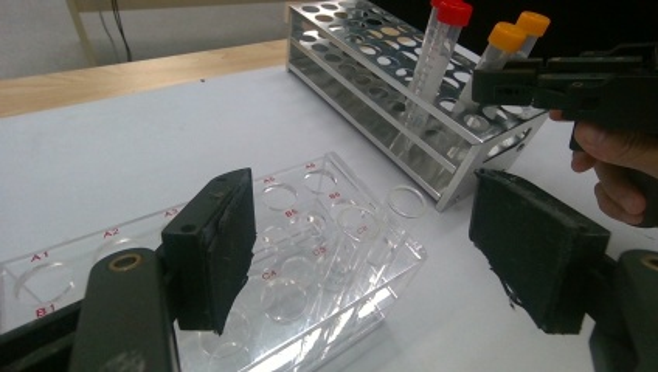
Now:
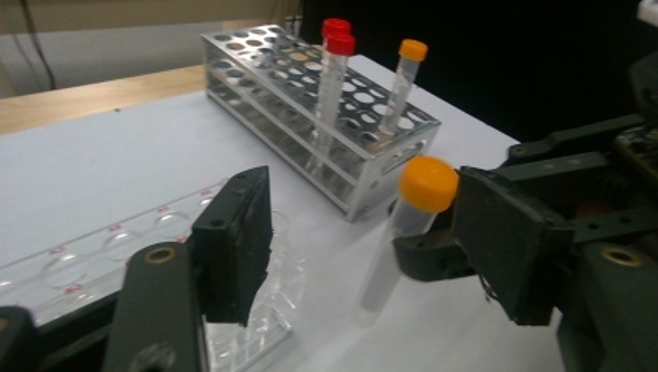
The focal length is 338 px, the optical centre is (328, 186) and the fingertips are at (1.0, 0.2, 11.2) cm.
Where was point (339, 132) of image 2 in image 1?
[441, 112]
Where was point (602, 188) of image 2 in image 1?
out of view
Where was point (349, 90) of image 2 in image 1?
[449, 68]
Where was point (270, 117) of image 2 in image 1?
[358, 93]
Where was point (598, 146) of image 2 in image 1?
out of view
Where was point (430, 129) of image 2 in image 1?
[540, 115]
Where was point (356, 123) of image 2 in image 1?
[458, 103]
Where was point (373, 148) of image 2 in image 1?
[479, 131]
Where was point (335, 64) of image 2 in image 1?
[443, 37]
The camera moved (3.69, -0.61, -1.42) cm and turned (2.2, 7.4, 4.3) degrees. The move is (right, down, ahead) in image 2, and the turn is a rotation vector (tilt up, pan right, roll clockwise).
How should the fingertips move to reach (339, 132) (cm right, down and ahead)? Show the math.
Same point in image 1: (441, 112)
Lens distortion: small
Without the rotation = (441, 112) rotated by (-2.2, -7.4, -4.3) degrees = (389, 121)
Disparity in x = 389 - 339 = 50 px
Pixels from centre = 389 - 328 = 61 px
Depth = (focal length * move right - pixels from centre * move ahead) / disparity = (338 * 3.69 - 61 * (-1.42)) / 50 = (1247.22 - (-86.62)) / 50 = 1333.84 / 50 = 26.7 cm
Right of the camera = (x - centre x) * depth / focal length = (339 - 328) * 26.7 / 338 = 0.9 cm
Down from the camera = (y - centre y) * depth / focal length = (132 - 186) * 26.7 / 338 = -4.3 cm
Offset = (right, down, depth) - fingertips = (0.9, -4.3, 26.7) - (1.0, 0.2, 11.2) = (-0.1, -4.5, 15.5) cm
Is that point where the fingertips would close? no
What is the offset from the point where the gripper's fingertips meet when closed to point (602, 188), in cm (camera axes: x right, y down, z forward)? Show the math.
Same point in image 1: out of view, so can't triangulate
Depth by eye: about 13.7 cm
Right of the camera = (x - centre x) * depth / focal length = (602 - 328) * 13.7 / 338 = 11.1 cm
Down from the camera = (y - centre y) * depth / focal length = (188 - 186) * 13.7 / 338 = 0.1 cm
Offset = (right, down, depth) - fingertips = (11.1, 0.1, 13.7) - (1.0, 0.2, 11.2) = (10.1, -0.1, 2.5) cm
Is that point where the fingertips would close? no
